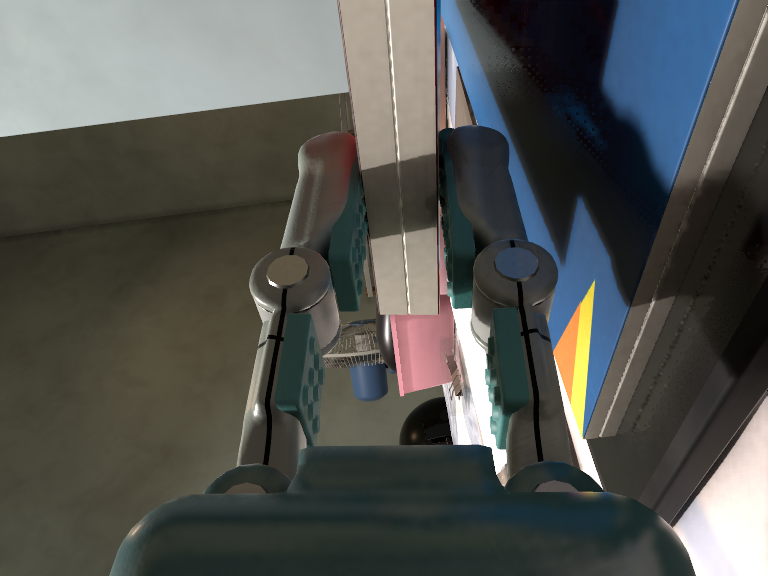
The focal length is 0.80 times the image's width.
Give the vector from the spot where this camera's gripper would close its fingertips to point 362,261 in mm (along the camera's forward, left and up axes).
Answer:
(-8, 8, -13)

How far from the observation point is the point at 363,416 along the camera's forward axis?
82.94 inches

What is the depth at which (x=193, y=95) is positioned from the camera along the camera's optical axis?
79.0 centimetres

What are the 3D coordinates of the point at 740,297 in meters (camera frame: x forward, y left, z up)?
(0.084, -0.049, -0.001)

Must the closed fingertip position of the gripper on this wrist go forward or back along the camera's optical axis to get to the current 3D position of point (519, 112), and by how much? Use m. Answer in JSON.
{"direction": "forward", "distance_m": 0.040}

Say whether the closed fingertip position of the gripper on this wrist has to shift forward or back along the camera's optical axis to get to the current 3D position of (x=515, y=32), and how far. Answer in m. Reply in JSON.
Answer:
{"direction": "forward", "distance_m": 0.034}

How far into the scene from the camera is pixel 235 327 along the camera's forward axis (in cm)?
242.8

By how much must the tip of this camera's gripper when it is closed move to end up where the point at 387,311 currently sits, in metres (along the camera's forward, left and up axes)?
(0.021, 0.003, -0.023)

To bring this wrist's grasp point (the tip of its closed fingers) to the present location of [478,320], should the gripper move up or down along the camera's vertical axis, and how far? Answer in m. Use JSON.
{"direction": "down", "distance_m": 0.023}

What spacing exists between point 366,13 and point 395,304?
6.6 centimetres

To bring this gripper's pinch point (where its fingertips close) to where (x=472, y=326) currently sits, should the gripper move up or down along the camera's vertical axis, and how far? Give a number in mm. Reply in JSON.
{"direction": "down", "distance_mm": 24}

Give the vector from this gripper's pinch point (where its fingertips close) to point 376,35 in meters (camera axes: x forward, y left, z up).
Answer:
(-0.029, 0.005, 0.019)

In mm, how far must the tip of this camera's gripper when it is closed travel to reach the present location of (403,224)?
5

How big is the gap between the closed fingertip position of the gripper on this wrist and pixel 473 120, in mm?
187

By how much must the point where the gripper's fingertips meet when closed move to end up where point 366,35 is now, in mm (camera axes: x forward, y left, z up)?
(-29, 6, 19)

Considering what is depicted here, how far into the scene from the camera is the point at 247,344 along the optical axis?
236.5 cm

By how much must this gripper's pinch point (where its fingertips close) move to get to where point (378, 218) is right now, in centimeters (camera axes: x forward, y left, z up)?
(-0.1, 0.5, -0.4)

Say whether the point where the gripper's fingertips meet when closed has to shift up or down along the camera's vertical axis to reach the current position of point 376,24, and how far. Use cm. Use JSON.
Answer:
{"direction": "up", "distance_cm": 2.0}
